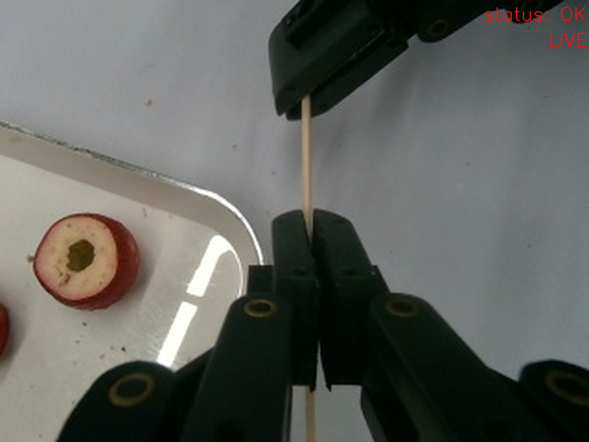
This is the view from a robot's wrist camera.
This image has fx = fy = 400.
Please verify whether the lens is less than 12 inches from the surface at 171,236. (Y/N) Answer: Y
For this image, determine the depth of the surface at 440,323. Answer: 2.6 inches
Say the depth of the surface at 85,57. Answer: 6.3 inches
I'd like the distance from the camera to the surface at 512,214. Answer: 5.9 inches
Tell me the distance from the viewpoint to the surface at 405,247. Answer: 5.7 inches
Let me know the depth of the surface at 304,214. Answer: 3.9 inches
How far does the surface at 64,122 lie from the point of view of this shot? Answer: 6.0 inches
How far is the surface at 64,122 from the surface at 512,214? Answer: 6.8 inches
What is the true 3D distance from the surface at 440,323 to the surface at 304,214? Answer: 1.7 inches
